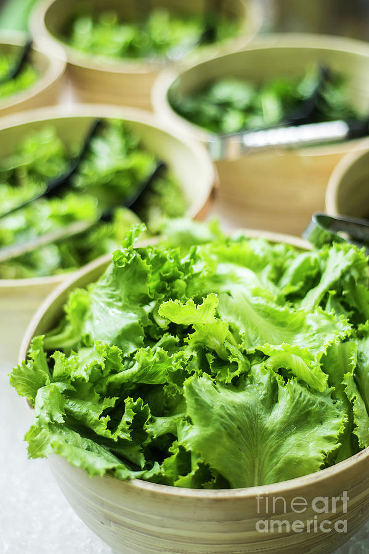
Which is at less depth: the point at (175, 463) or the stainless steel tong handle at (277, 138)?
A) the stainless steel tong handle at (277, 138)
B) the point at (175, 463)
B
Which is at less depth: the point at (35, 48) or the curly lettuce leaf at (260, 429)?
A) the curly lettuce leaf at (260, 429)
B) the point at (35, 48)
A
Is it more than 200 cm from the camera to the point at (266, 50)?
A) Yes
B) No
B
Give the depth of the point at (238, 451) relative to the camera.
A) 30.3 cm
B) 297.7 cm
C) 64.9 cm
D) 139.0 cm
C
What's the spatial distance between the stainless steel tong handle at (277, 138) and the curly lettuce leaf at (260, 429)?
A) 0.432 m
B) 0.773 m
A
